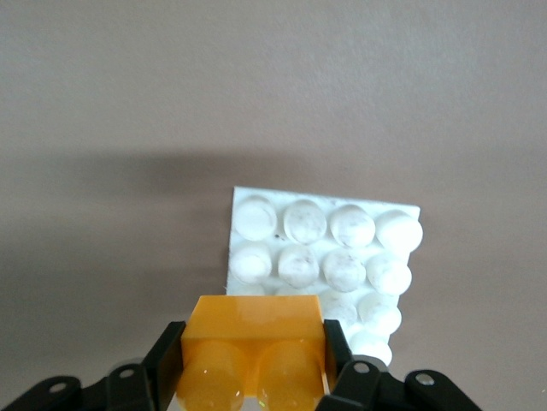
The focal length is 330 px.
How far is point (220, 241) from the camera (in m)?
0.24
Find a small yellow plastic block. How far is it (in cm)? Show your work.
Location: (257, 347)
Opposite edges: (183, 353), (324, 353)
Apparent size = 324 - 183 = 141 px
True size ≈ 5.9 cm
Depth = focal length * true size / apparent size = 330 * 5.9 / 141 = 13.8 cm
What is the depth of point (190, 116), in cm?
21.1
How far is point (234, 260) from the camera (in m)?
0.22
